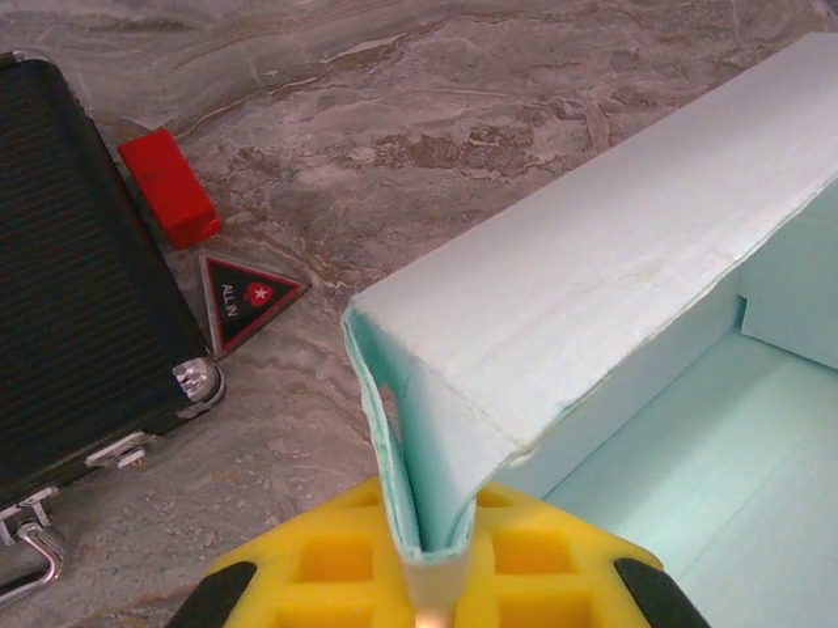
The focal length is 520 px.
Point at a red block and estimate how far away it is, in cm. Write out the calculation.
Location: (170, 187)
Edges: (140, 136), (202, 241)
Size in pixels = √((202 - 140)² + (241 - 136)²) = 122 px
Real size ≈ 6.8 cm
Depth = focal length × real size / size in pixels = 520 × 6.8 / 122 = 29.0 cm
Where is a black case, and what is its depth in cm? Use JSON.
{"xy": [67, 301], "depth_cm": 22.7}
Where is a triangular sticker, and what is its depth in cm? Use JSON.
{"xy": [246, 298], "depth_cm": 30.1}
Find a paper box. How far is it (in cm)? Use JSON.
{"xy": [614, 249], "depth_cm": 8.6}
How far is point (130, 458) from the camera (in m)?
0.242
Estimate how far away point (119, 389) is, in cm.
22.1
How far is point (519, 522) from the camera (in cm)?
7.2
